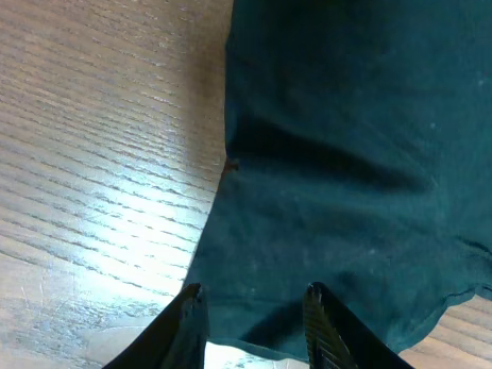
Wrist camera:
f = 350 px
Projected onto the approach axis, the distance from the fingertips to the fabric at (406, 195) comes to 8.6 cm.
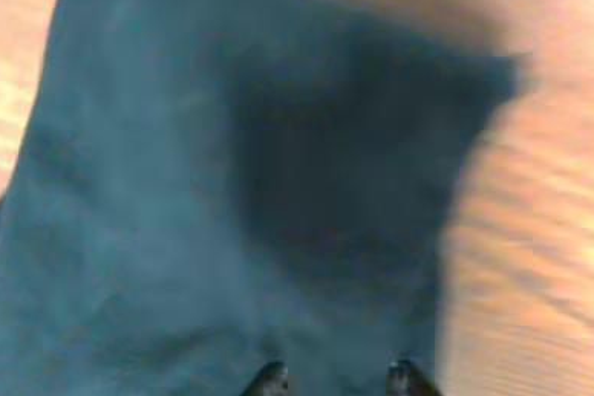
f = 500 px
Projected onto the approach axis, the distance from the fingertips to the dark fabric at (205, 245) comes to 8.4 cm.
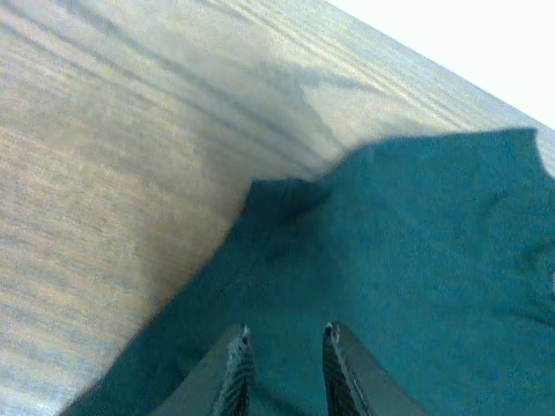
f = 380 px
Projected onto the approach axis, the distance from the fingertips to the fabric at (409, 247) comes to 14.4 cm.
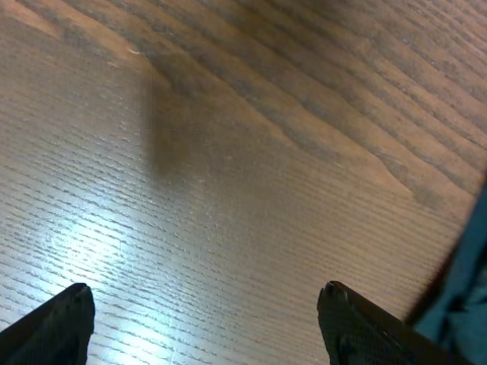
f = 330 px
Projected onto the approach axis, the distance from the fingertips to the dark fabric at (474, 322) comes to 9.0 cm.
